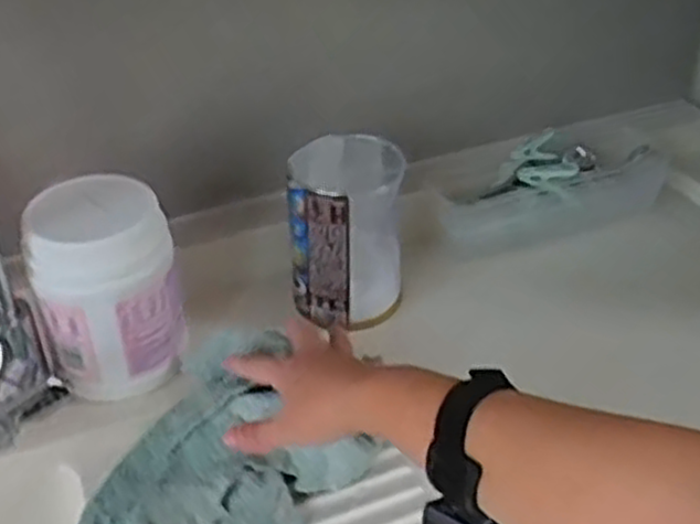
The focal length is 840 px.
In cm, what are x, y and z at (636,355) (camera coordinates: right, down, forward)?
(25.8, 8.4, 76.3)

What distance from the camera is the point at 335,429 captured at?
0.505 metres

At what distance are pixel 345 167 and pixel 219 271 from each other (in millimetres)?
168

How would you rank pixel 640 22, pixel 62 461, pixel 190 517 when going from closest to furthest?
pixel 190 517
pixel 62 461
pixel 640 22

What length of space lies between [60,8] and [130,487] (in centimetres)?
45.1

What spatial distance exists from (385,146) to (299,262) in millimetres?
128

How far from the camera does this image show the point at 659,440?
14.49 inches

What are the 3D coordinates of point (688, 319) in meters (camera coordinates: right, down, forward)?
(0.301, 0.051, 0.753)

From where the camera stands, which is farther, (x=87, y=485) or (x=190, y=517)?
(x=87, y=485)

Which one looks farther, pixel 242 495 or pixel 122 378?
pixel 122 378

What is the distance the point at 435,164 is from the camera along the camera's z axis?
864 mm

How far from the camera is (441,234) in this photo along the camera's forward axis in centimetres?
79.5

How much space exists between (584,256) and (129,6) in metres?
0.488

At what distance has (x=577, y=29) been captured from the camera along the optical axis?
42.22 inches

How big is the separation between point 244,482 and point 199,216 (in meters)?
0.330

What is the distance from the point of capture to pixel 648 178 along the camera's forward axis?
0.879 metres

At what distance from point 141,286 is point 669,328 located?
1.513 ft

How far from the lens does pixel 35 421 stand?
2.090 feet

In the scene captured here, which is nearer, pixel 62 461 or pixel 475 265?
pixel 62 461

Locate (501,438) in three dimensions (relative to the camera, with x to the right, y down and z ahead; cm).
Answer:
(7.5, 8.8, 42.1)

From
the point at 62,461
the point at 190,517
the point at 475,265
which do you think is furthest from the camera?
the point at 475,265

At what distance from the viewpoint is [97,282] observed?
1.962 ft

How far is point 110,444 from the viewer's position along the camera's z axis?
2.187 ft
